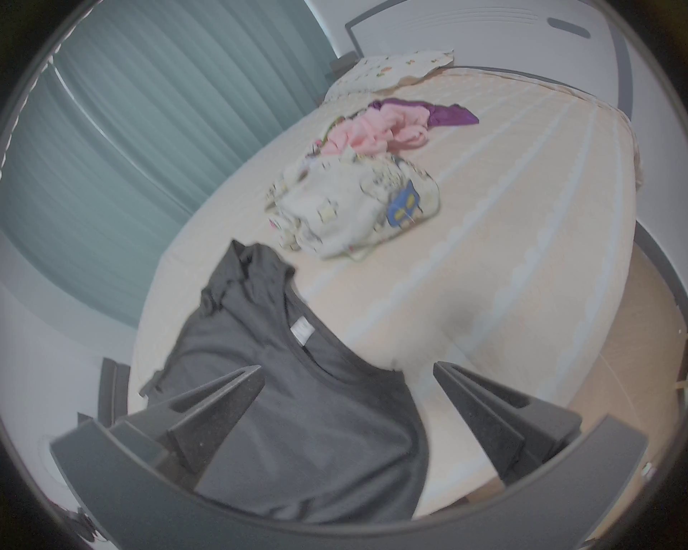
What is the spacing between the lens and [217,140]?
100.1 cm

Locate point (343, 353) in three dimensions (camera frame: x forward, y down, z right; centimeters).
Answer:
(16.7, 7.4, 0.1)

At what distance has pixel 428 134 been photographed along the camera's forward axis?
288mm

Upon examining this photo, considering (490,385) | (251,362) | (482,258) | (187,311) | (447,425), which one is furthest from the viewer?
(187,311)

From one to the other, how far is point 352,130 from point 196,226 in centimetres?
89.6

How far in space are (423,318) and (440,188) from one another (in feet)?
0.57

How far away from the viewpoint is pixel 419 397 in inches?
4.91

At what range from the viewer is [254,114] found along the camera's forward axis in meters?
1.01

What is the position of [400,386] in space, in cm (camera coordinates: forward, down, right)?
(13.1, 8.8, 4.5)

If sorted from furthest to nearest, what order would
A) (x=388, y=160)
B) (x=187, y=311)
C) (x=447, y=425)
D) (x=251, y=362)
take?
(x=187, y=311) → (x=251, y=362) → (x=388, y=160) → (x=447, y=425)

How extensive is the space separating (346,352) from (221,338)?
0.707ft

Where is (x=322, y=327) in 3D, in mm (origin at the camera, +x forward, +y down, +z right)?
(193, 55, -22)

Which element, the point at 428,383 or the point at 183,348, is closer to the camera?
the point at 428,383

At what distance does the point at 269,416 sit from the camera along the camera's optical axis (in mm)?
159

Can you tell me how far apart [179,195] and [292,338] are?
165.9 cm

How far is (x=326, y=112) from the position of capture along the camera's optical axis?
716 mm

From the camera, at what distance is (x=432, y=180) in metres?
0.18

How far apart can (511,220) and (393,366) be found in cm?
19.4

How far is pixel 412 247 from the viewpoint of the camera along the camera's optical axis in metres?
0.19

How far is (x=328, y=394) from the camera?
5.94 inches

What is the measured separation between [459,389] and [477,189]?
9.15 inches

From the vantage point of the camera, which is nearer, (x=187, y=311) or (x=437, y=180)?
(x=437, y=180)
